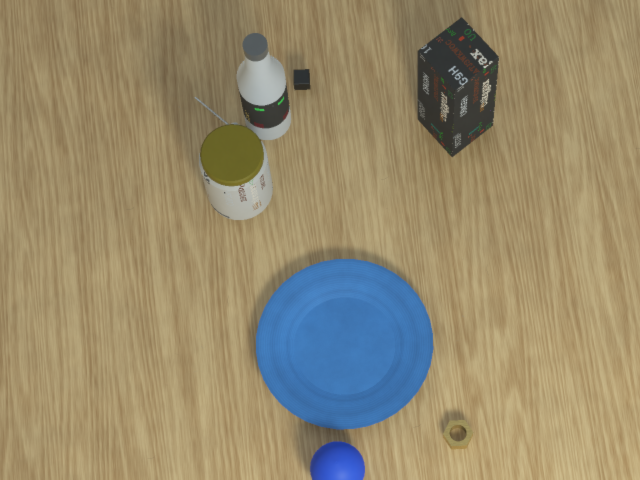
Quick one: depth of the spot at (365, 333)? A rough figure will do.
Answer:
8 feet
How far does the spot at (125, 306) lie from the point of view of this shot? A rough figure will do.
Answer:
9 feet
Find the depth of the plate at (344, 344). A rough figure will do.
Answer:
8 feet
